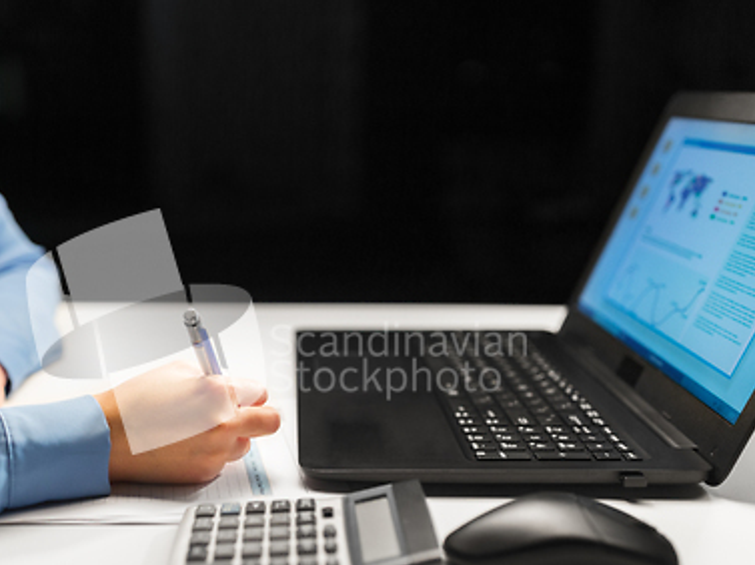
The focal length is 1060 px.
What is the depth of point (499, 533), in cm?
50.5
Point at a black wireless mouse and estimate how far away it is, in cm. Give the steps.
Location: (563, 545)
Endpoints: (447, 537), (675, 553)
Apparent size = √((675 - 447)² + (553 - 537)²) = 229 px
Real size ≈ 10.8 cm
Depth = focal length · real size / apparent size = 1060 · 10.8 / 229 = 50.0 cm
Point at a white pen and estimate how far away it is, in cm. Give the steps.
Location: (205, 349)
Endpoints: (187, 309), (233, 403)
Apparent size = √((233 - 187)² + (403 - 309)²) = 105 px
Real size ≈ 6.0 cm
Depth = focal length · real size / apparent size = 1060 · 6.0 / 105 = 60.6 cm
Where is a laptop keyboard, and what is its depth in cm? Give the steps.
Location: (531, 415)
Endpoints: (447, 391), (645, 457)
Apparent size = √((645 - 447)² + (457 - 391)²) = 209 px
Real size ≈ 12.9 cm
Depth = focal length · real size / apparent size = 1060 · 12.9 / 209 = 65.4 cm
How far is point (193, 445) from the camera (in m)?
0.594
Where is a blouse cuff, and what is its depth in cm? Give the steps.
Location: (57, 451)
Endpoints: (11, 477), (107, 423)
Apparent size = √((107 - 11)² + (477 - 423)²) = 110 px
Real size ≈ 6.0 cm
Depth = focal length · real size / apparent size = 1060 · 6.0 / 110 = 57.8 cm
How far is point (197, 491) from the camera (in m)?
0.601
